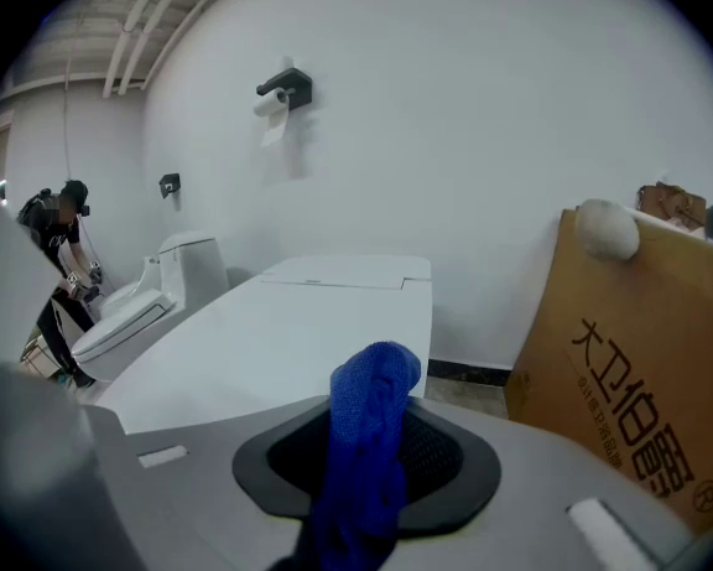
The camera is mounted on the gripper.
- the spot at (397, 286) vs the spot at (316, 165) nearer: the spot at (397, 286)
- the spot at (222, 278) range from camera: 28.7 inches
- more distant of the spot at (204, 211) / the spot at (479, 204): the spot at (204, 211)
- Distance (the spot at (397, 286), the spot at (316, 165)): 20.8 inches
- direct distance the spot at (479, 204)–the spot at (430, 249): 7.4 inches
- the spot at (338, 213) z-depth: 24.0 inches
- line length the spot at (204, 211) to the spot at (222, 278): 21.1 inches
